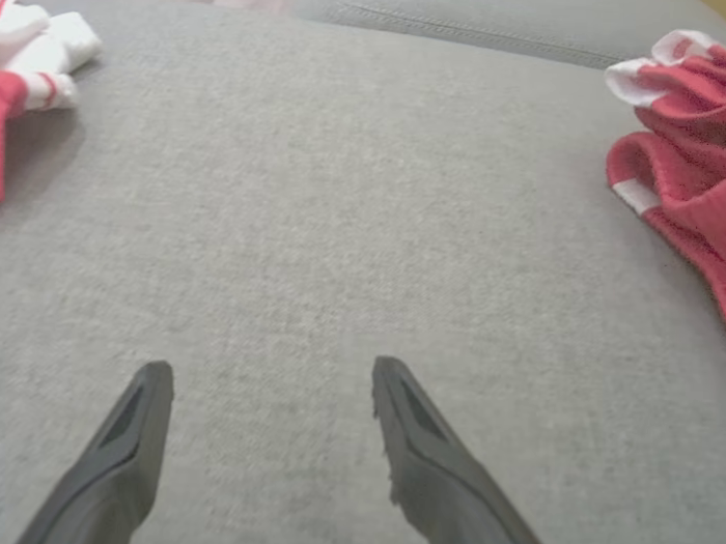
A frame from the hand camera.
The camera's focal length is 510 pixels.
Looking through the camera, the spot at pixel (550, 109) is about 303 mm away.
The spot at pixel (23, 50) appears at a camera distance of 220 mm.
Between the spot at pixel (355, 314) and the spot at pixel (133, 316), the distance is 70 mm.
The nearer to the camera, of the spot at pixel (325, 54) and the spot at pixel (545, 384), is the spot at pixel (545, 384).
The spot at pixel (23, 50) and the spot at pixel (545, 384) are 259 mm apart.
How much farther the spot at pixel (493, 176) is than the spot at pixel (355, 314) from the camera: 72 mm.
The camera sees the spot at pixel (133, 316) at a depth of 146 mm.
